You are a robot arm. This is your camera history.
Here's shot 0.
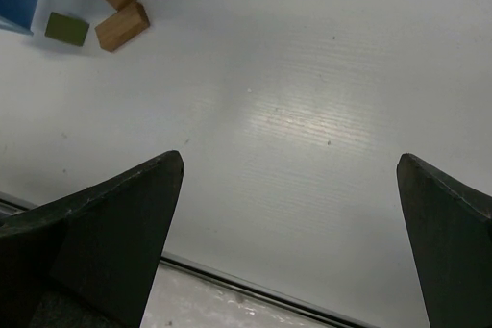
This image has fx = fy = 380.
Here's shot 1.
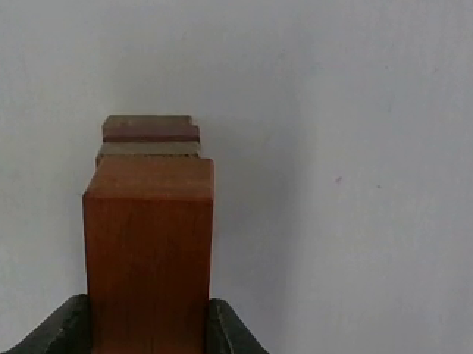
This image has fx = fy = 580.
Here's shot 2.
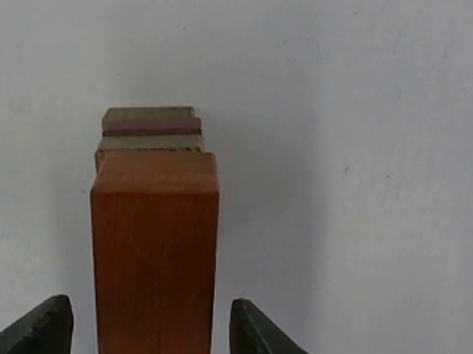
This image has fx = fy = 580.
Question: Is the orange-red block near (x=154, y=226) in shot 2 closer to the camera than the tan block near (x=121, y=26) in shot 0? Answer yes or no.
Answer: yes

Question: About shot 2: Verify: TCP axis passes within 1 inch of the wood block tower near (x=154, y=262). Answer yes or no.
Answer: yes

